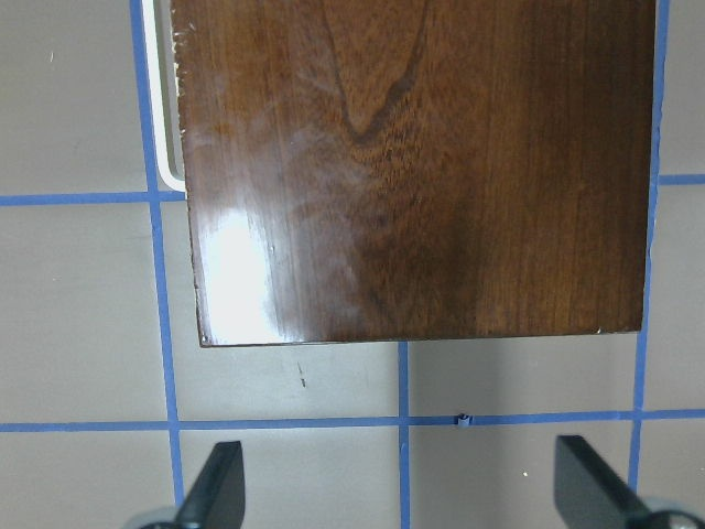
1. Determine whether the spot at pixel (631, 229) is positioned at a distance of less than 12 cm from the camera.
no
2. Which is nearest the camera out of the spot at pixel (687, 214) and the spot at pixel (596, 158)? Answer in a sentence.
Measured from the camera, the closer of the spot at pixel (687, 214) and the spot at pixel (596, 158) is the spot at pixel (596, 158).
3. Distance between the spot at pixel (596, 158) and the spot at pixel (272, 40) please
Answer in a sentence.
From the spot at pixel (596, 158) to the spot at pixel (272, 40) it is 19 cm.
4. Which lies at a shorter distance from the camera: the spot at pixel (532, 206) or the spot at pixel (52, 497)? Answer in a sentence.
Looking at the spot at pixel (532, 206) and the spot at pixel (52, 497), what sits nearer the lens is the spot at pixel (532, 206).
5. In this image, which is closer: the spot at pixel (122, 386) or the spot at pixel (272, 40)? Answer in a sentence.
Of the spot at pixel (272, 40) and the spot at pixel (122, 386), the one nearer the lens is the spot at pixel (272, 40).
